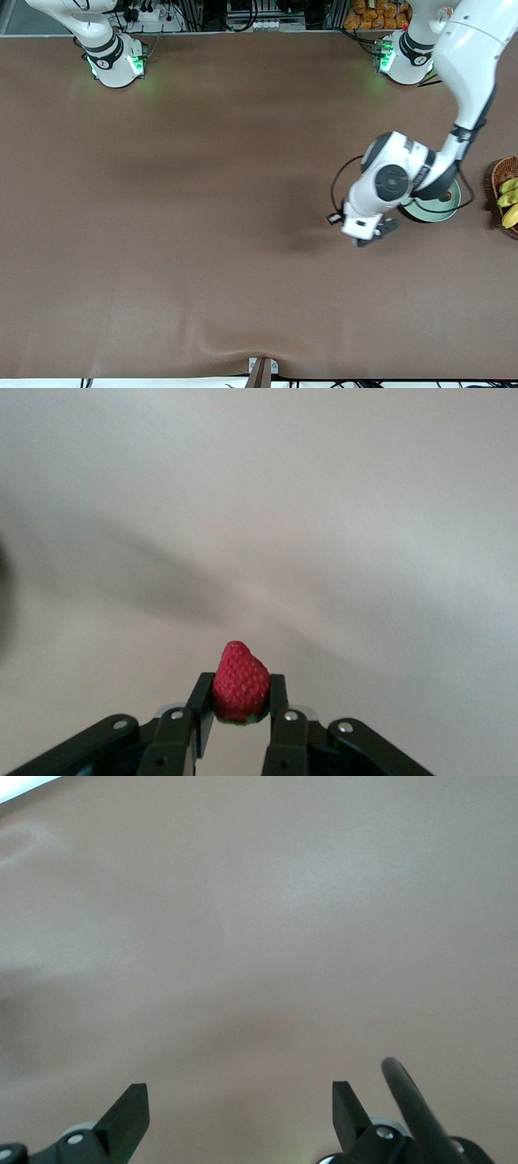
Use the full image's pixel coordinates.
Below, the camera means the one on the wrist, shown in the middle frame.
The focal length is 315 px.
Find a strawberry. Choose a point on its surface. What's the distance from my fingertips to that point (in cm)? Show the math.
Where the fingertips would meet: at (241, 703), depth ≈ 16.4 cm
Strawberry: at (240, 680), depth ≈ 14.0 cm
Forward = object depth − fingertip depth = 14.0 − 16.4 = -2.4 cm
Right of the fingertips ≈ 0.1 cm
Down from the fingertips ≈ -1.9 cm
Distance = √(forward² + right² + down²) = √((-2.4)² + 0.1² + (-1.9)²) = 3.1 cm
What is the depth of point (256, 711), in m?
0.14
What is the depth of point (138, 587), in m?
0.23
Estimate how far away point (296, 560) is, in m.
0.22
